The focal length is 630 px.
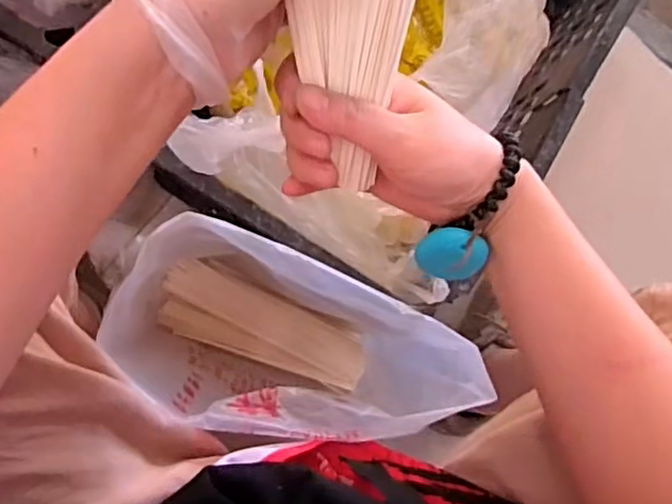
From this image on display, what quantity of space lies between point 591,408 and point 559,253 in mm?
79

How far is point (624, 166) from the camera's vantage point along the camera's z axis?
2.883 feet

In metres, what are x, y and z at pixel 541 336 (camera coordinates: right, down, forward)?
(0.107, 0.044, 0.330)

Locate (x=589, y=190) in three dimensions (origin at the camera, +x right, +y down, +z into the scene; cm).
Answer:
(35.4, -8.6, 89.0)

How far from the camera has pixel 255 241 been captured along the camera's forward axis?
1.536ft

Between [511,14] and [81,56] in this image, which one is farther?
[511,14]

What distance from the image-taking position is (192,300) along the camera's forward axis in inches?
27.71

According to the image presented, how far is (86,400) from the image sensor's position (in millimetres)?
368

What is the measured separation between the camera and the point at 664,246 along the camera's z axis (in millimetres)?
879

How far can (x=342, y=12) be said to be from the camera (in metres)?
0.29

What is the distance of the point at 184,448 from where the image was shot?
0.47 metres

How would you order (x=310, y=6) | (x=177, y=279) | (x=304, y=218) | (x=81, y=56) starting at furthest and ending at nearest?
1. (x=177, y=279)
2. (x=304, y=218)
3. (x=310, y=6)
4. (x=81, y=56)

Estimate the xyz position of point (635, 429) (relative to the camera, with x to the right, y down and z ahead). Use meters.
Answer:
(0.143, 0.085, 0.303)

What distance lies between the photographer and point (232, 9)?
0.25m

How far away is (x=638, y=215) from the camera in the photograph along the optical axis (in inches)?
34.70

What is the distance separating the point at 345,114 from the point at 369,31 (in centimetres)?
3.9

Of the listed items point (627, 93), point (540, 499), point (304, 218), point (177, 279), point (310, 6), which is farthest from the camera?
point (627, 93)

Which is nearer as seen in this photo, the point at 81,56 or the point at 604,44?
the point at 81,56

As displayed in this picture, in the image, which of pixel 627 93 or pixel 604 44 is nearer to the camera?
pixel 604 44

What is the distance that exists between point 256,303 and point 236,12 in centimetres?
50.0

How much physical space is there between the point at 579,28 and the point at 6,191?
0.57 m

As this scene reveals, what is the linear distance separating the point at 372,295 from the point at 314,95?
221 mm

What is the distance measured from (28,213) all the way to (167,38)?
0.295ft
